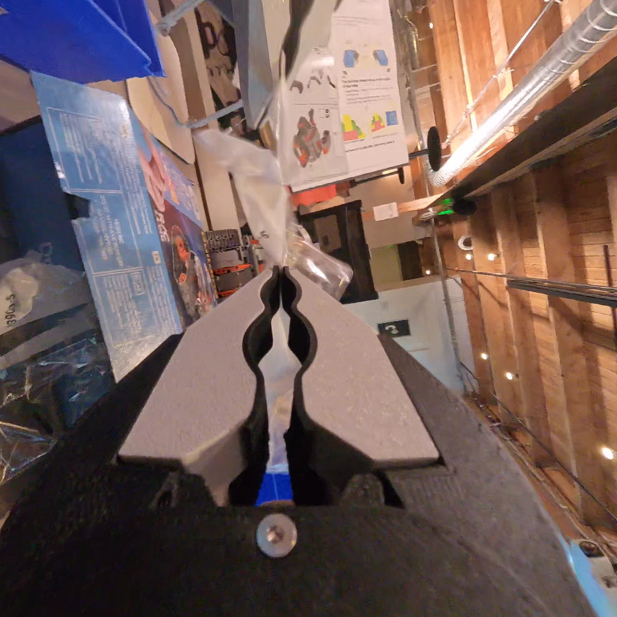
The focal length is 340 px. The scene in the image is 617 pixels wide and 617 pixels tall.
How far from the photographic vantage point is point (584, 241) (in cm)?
403.3

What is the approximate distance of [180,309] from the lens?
24.3 cm

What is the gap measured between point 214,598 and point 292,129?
1.725ft

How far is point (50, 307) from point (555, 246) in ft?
16.972

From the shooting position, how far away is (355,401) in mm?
77

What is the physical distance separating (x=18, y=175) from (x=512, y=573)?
1.082 ft

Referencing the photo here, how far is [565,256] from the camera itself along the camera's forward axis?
429.9 centimetres

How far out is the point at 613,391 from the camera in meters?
4.112

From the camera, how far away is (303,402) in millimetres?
75

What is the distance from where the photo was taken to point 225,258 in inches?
17.82

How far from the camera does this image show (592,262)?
3.977m

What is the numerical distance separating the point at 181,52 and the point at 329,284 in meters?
0.683

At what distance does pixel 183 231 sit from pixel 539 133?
10.977 ft

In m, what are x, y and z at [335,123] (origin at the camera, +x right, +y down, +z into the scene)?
(0.038, -0.293, 0.533)

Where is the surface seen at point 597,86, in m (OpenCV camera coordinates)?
(1.580, -1.243, 2.005)

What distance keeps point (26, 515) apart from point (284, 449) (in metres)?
0.128

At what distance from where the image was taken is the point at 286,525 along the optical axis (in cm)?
5.2

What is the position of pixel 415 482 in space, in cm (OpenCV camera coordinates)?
(1.8, 3.1, 6.3)
